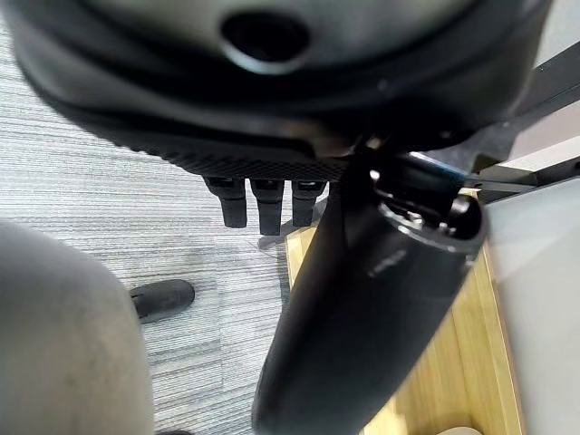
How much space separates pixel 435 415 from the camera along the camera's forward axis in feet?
1.25

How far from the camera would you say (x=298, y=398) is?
8.3 cm

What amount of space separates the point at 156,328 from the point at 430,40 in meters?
0.59

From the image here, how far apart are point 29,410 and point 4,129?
22.97 inches

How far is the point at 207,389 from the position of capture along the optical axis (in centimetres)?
52.4

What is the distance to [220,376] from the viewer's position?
21.10 inches

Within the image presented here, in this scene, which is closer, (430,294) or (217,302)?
(430,294)

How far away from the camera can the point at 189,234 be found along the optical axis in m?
0.55

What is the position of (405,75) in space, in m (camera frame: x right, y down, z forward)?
(0.018, -0.026, 0.048)

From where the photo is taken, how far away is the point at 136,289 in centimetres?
46.5

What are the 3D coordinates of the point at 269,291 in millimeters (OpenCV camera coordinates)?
(-73, 138, 599)

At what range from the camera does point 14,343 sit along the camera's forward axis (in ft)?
0.40

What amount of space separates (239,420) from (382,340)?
0.60 m

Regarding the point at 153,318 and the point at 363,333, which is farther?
the point at 153,318

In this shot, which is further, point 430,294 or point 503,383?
point 503,383

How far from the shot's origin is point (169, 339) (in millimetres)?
510

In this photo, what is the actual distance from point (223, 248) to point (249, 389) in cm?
28.9

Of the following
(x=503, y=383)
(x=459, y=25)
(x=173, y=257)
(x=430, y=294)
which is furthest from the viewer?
(x=173, y=257)

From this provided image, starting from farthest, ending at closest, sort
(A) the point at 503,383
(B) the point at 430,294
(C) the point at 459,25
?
1. (A) the point at 503,383
2. (B) the point at 430,294
3. (C) the point at 459,25

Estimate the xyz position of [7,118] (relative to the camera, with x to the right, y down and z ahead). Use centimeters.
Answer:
(-51.0, -18.9, 46.3)

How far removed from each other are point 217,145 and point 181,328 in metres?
0.55

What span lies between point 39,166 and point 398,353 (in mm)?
645

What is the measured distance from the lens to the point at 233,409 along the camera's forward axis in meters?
0.54
